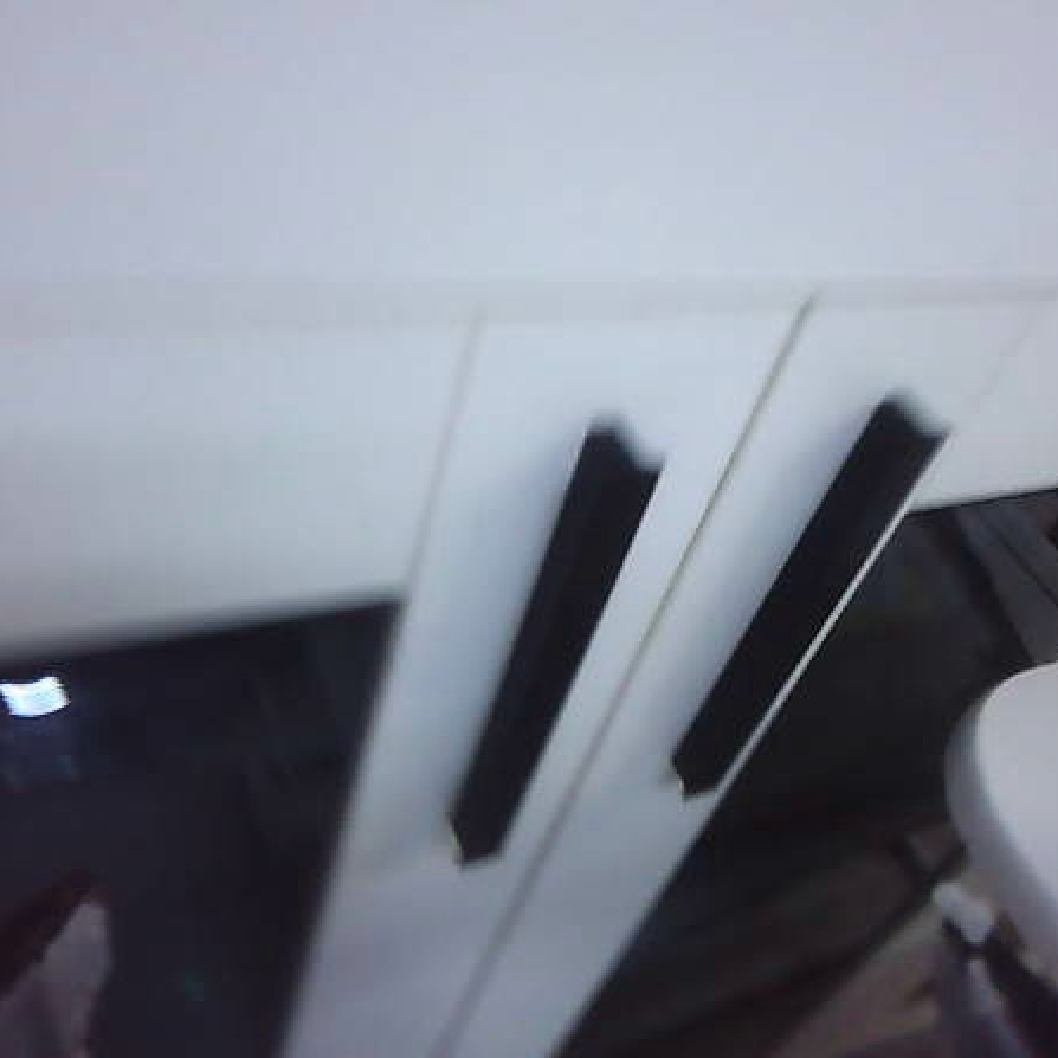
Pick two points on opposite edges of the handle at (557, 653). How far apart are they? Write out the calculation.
True span ≈ 1.4 cm
Edge pixels: (518, 637), (579, 662)
Span in pixels = √((579 − 518)² + (662 − 637)²) = 66 px
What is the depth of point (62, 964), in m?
0.09
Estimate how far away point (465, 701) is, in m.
0.24
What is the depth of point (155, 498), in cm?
16.6
